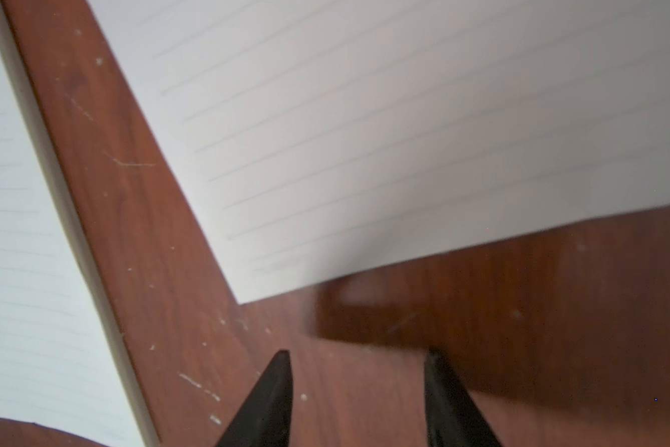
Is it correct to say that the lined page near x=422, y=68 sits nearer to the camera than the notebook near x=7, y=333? yes
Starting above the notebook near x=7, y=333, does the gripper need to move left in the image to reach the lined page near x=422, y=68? no
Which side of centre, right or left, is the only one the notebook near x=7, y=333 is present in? left
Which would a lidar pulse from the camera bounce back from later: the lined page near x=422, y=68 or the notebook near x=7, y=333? the notebook
